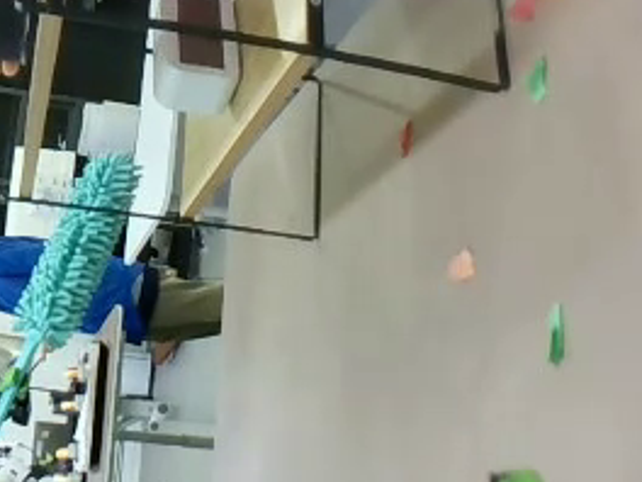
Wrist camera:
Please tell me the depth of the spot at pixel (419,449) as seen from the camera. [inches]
25.9 inches

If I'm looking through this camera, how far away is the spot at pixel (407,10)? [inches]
31.0 inches

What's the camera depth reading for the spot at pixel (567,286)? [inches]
20.0 inches

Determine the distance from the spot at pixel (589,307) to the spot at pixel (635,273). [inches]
1.7 inches

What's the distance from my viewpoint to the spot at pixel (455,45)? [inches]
26.8 inches

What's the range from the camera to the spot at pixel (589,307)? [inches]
19.0 inches

